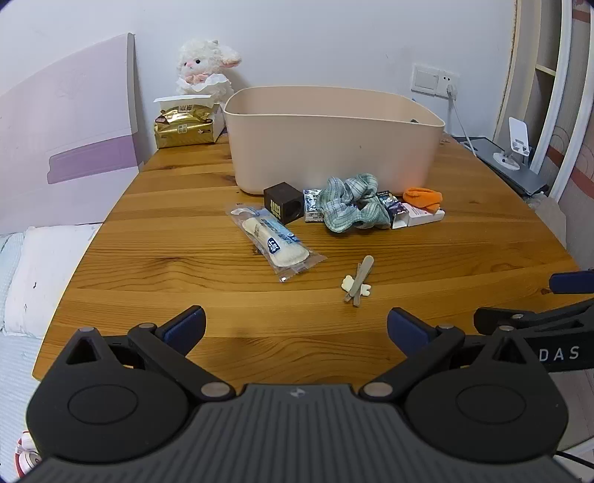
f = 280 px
Estimate depth: the wrapped snack located at [272, 242].
[1] 0.55 metres
[2] 0.27 metres
Answer:
[2]
I need to know: is the beige bin located at [333, 141] over 0.2 metres from the camera?
[1] Yes
[2] No
Answer:
[1]
Does the point at [142, 265] sit beyond the 0.15 metres mark from the camera?
[1] Yes
[2] No
Answer:
[1]
Q: distance between the wrapped snack located at [272, 242] and the point at [349, 332]?
[1] 0.05 metres
[2] 0.11 metres
[3] 0.52 metres
[4] 0.24 metres
Answer:
[2]
What's the distance to the point at [390, 87] from the camera position?
[1] 0.31 metres
[2] 0.68 metres
Answer:
[2]
How distant is the beige bin located at [333, 141] from the point at [444, 86]?
[1] 0.19 metres
[2] 0.35 metres
[3] 0.10 metres
[4] 0.66 metres
Answer:
[4]
